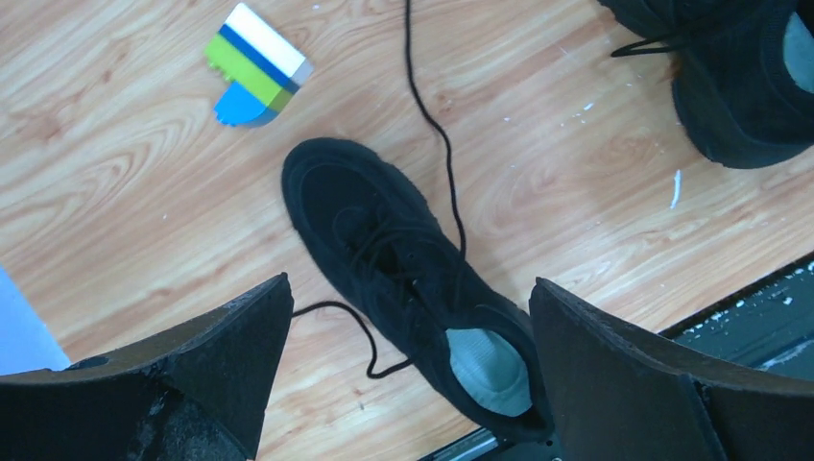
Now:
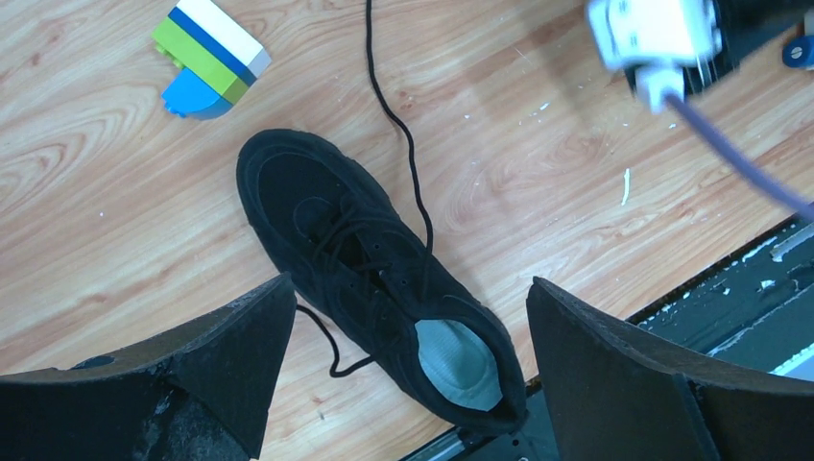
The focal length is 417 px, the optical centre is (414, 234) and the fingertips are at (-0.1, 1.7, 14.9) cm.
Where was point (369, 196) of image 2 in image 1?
[405, 204]
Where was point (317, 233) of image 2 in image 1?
[355, 242]
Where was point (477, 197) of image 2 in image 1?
[516, 200]
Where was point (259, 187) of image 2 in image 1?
[302, 196]
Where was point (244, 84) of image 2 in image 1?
[288, 93]
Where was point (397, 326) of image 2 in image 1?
[429, 334]
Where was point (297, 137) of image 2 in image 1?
[336, 147]
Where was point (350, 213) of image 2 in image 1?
[386, 223]
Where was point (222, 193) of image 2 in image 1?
[269, 197]
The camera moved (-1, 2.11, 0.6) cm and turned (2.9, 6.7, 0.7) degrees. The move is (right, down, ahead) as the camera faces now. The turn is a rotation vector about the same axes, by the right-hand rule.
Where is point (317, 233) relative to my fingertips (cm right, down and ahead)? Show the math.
Same point in image 1: (355, 242)
Lens distortion: small
Without the rotation = (355, 242) rotated by (-2.9, -6.7, -0.7) degrees = (304, 265)
Shift in y = 265 - 233 = 32 px
Pixels from centre = 265 - 234 = 31 px
Depth = (focal length * move down - pixels from centre * move ahead) / shift = (417 * 2.11 - 31 * 0.6) / 32 = (879.87 - 18.6) / 32 = 861.27 / 32 = 26.9 cm
Right of the camera = (x - centre x) * depth / focal length = (317 - 414) * 26.9 / 417 = -6.3 cm
Down from the camera = (y - centre y) * depth / focal length = (233 - 234) * 26.9 / 417 = -0.1 cm
From the fingertips = (right, down, depth) - fingertips = (-6.3, -0.1, 26.9) - (-0.1, 1.7, 14.9) = (-6.2, -1.8, 12.0) cm
Between the fingers? no
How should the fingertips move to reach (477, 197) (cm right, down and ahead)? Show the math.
Same point in image 1: (516, 200)
Lens distortion: small
Without the rotation = (516, 200) rotated by (-2.9, -6.7, -0.7) degrees = (465, 221)
Shift in y = 221 - 197 = 24 px
Pixels from centre = 221 - 234 = -13 px
Depth = (focal length * move down - pixels from centre * move ahead) / shift = (417 * 2.11 - (-13) * 0.6) / 24 = (879.87 - (-7.8)) / 24 = 887.67 / 24 = 37.0 cm
Right of the camera = (x - centre x) * depth / focal length = (477 - 414) * 37.0 / 417 = 5.6 cm
Down from the camera = (y - centre y) * depth / focal length = (197 - 234) * 37.0 / 417 = -3.3 cm
From the fingertips = (right, down, depth) - fingertips = (5.6, -3.3, 37.0) - (-0.1, 1.7, 14.9) = (5.7, -5.0, 22.1) cm
Between the fingers? no
